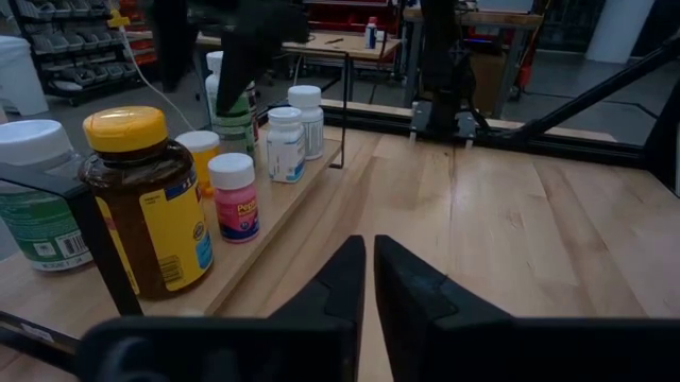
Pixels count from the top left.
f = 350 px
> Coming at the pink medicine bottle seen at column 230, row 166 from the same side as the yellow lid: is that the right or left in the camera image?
Left
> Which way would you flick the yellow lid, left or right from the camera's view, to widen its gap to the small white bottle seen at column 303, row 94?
Left
